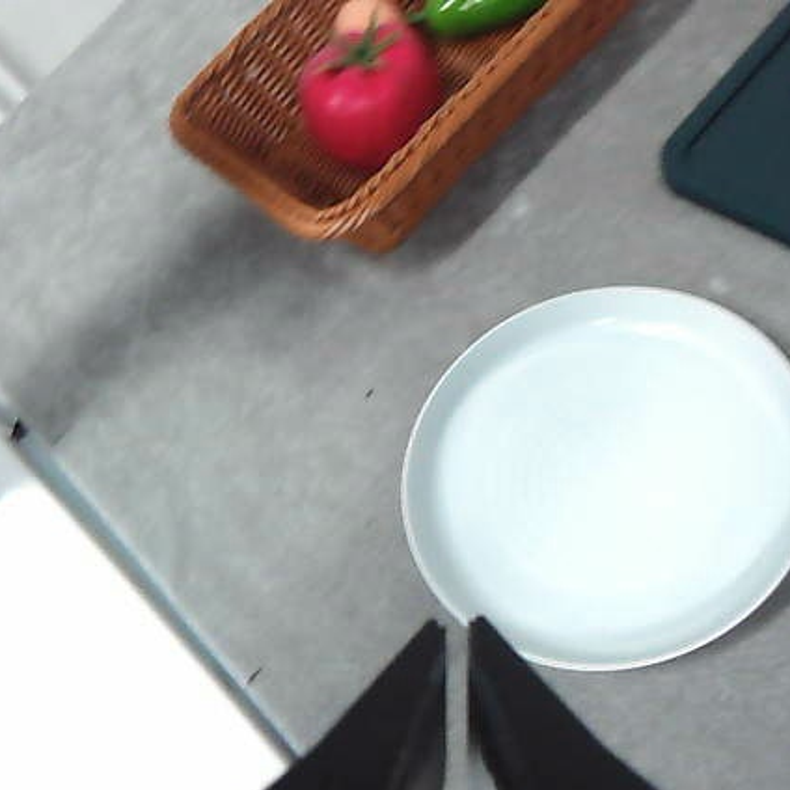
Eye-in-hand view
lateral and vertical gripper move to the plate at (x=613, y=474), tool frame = Right 7.4 cm and down 8.0 cm
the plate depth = 38.6 cm
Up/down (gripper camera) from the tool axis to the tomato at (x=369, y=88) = Up
